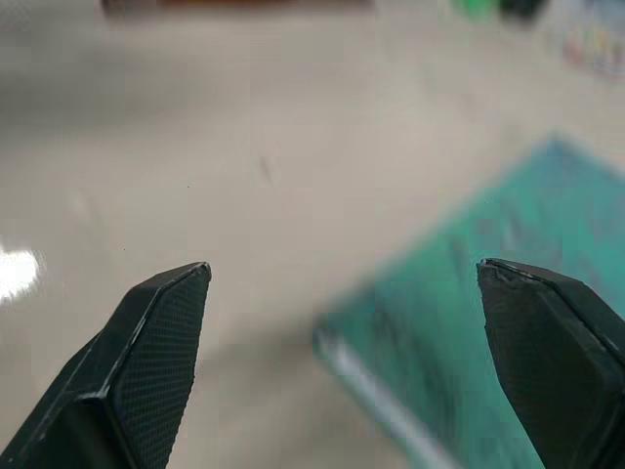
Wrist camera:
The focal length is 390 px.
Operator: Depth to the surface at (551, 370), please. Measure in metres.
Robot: Approx. 0.068m.
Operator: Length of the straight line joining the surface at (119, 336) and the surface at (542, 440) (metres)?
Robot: Approx. 0.078m.
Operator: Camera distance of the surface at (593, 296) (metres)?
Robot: Approx. 0.069m.
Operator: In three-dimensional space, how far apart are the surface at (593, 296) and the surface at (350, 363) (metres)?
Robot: Approx. 0.119m.
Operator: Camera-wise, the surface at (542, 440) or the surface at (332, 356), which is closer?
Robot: The surface at (542, 440).
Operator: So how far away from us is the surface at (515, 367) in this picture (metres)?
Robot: Approx. 0.080m.
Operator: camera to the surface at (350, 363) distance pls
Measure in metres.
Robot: Approx. 0.173m.
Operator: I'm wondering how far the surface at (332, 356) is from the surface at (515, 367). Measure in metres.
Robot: Approx. 0.108m.
